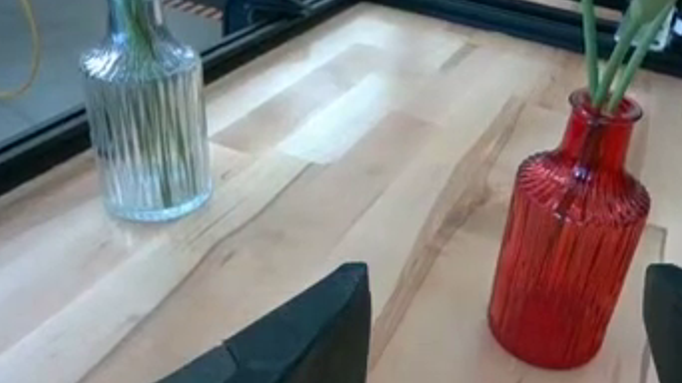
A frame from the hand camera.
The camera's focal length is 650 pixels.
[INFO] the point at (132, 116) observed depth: 35.2 centimeters
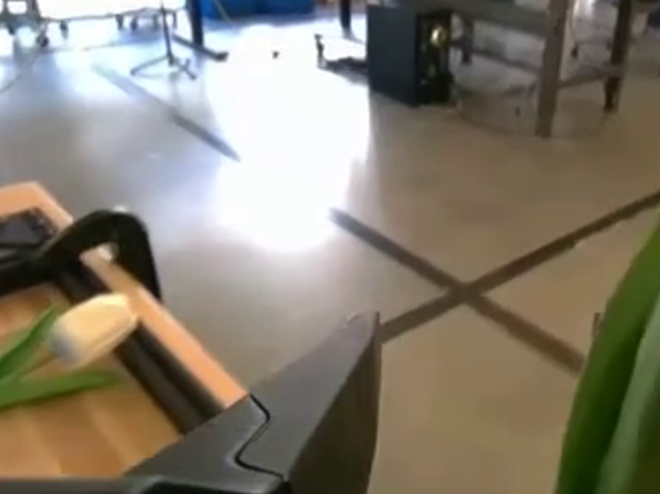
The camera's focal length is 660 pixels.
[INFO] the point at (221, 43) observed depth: 459.9 centimeters
